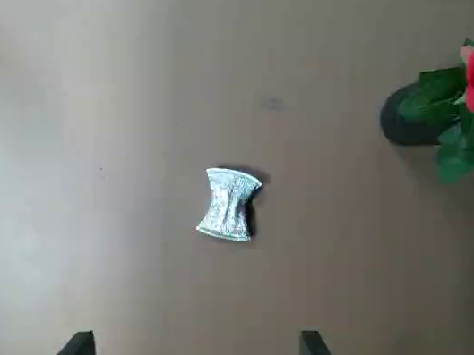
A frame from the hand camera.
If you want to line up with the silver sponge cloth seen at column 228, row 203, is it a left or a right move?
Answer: right
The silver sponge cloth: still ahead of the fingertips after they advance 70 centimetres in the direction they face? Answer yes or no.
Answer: no
